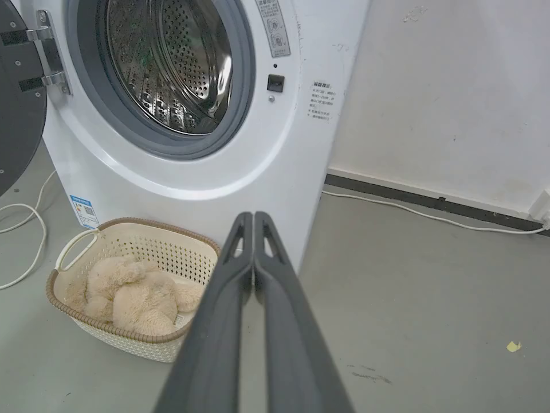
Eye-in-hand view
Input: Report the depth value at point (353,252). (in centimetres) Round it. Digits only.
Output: 83
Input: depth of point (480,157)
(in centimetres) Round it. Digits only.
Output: 87
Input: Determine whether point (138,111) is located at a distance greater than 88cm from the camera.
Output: no
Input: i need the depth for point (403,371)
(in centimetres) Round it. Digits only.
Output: 58
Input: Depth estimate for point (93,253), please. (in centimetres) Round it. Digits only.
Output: 56
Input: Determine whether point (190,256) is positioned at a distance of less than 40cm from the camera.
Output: no
